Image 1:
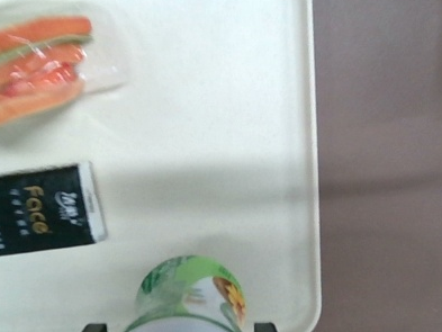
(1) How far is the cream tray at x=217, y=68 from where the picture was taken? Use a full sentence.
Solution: Measured from the camera, the cream tray at x=217, y=68 is 288 mm away.
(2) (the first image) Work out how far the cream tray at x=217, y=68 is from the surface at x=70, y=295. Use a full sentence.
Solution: The 3D distance between the cream tray at x=217, y=68 and the surface at x=70, y=295 comes to 198 mm.
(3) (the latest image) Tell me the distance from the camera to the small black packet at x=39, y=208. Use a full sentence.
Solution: The camera sees the small black packet at x=39, y=208 at a depth of 277 mm.
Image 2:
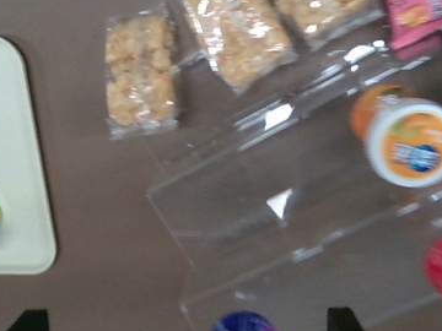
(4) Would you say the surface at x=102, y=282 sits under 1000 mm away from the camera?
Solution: yes
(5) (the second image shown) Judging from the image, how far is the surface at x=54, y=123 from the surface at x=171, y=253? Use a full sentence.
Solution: Taking depth into account, the surface at x=54, y=123 and the surface at x=171, y=253 are 187 mm apart.
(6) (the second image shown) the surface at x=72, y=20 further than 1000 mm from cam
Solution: no
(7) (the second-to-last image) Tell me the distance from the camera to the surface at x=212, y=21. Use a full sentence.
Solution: In camera coordinates, the surface at x=212, y=21 has a depth of 283 mm.
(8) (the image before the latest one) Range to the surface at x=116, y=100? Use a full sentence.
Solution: From the lens, the surface at x=116, y=100 is about 293 mm away.
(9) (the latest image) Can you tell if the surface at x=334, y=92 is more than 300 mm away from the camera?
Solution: yes
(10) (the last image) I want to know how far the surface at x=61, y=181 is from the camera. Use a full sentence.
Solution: Relative to the camera, the surface at x=61, y=181 sits at a depth of 512 mm.
